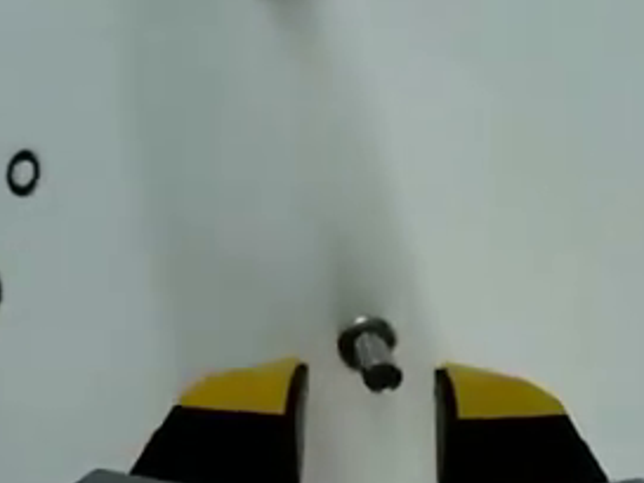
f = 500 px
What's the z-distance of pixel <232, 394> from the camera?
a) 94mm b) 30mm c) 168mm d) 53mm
a)
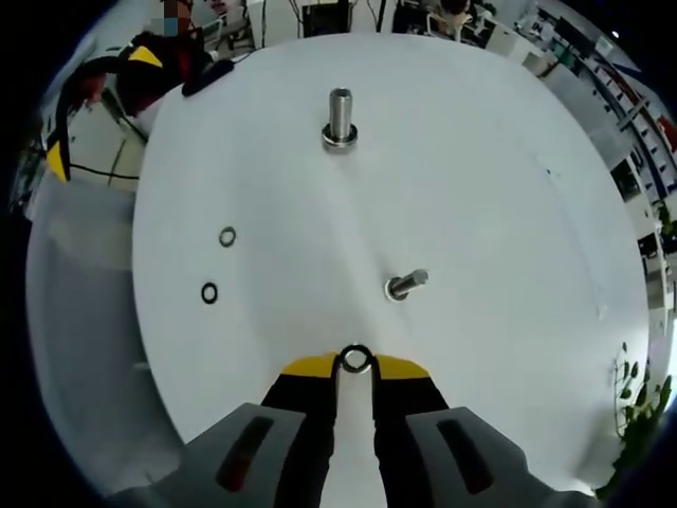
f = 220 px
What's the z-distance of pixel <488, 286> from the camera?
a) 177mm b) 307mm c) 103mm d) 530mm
a)
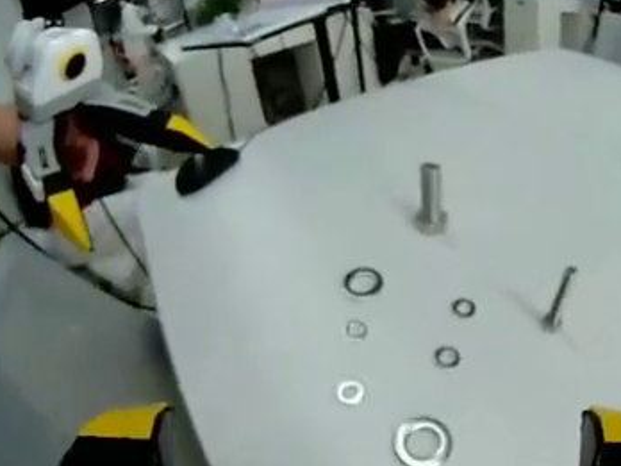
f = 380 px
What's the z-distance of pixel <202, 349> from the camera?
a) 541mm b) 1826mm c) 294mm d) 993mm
c)
